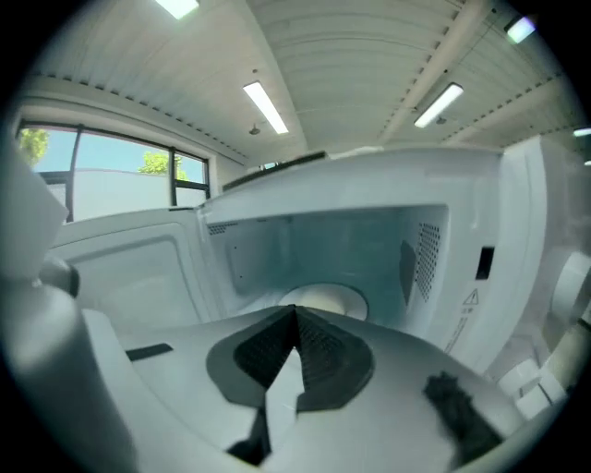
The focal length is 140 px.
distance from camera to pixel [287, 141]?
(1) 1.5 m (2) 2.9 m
(2) 2.9 m
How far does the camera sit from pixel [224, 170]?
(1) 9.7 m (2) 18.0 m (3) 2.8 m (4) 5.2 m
(3) 2.8 m
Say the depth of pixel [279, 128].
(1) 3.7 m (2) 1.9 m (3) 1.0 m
(2) 1.9 m
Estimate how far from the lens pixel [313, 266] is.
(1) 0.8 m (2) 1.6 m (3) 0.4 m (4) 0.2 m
(3) 0.4 m
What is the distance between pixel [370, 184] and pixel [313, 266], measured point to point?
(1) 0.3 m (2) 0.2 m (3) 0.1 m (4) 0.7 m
(1) 0.3 m
